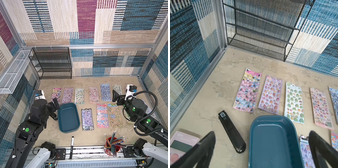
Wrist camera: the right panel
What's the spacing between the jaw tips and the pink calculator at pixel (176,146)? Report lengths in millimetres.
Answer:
359
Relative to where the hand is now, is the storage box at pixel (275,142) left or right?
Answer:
right
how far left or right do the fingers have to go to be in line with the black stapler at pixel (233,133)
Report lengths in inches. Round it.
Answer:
4 to the left
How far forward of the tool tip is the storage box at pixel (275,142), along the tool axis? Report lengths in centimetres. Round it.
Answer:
16
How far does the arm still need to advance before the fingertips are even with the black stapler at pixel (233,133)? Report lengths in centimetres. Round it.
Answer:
13
